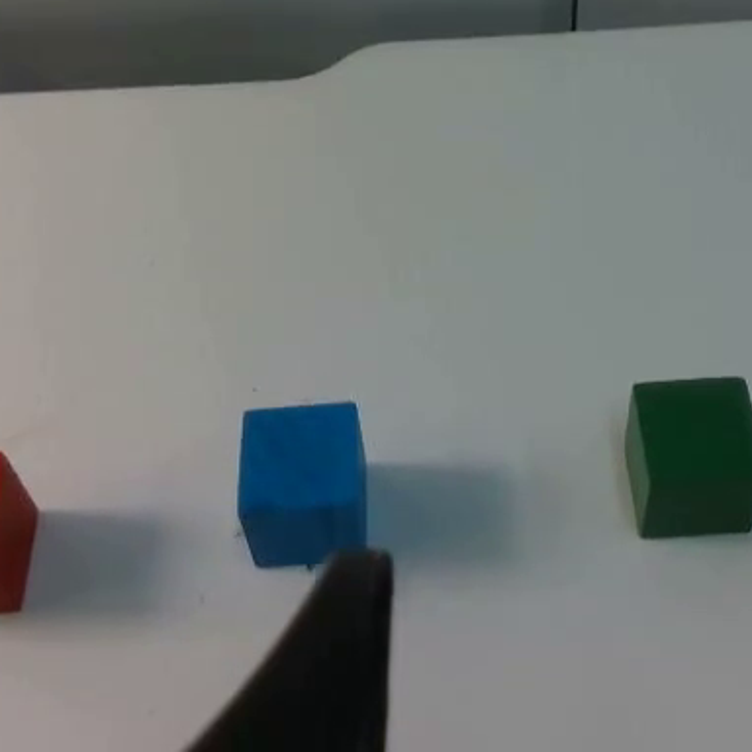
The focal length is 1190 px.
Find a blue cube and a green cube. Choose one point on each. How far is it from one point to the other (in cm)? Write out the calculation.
Blue cube: at (302, 482), depth ~ 48.6 cm
Green cube: at (694, 457), depth ~ 48.6 cm
Offset in the image plane ~ 16.0 cm
Depth offset = 48.6 - 48.6 = 0.0 cm
Distance = sqrt(offset in the image plane**2 + depth offset**2) = sqrt(16.0**2 + 0.0**2) = 16.0 cm
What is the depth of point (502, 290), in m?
0.610
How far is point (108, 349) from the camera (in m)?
0.599
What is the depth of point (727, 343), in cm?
58.3
